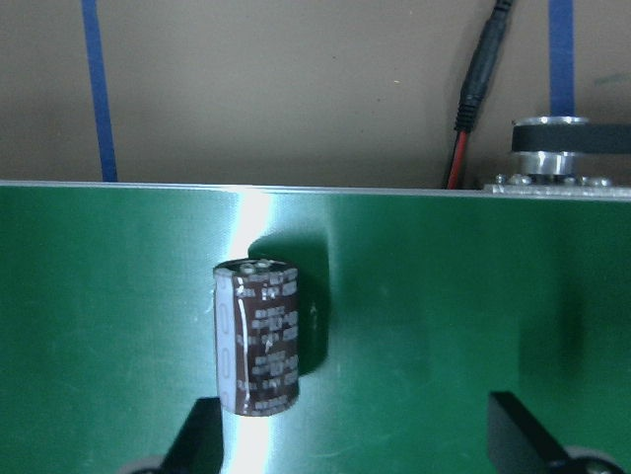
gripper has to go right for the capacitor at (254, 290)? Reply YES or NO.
NO
